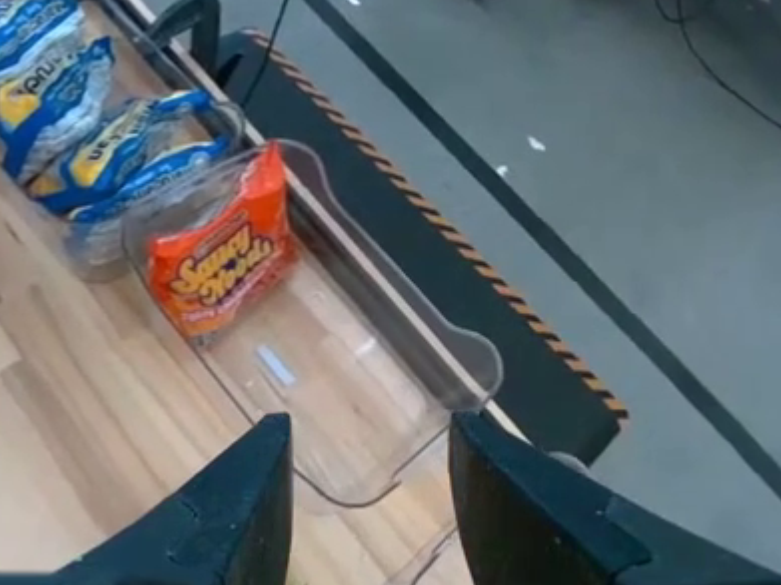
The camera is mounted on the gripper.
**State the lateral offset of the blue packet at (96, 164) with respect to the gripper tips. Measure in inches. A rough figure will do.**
7 in to the left

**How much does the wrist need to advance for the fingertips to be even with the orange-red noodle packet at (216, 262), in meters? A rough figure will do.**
0.36 m

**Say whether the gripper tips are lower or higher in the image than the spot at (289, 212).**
lower

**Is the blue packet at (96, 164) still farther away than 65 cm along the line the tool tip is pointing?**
no

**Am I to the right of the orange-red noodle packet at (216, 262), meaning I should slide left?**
yes

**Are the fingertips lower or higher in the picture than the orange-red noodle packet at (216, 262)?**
lower

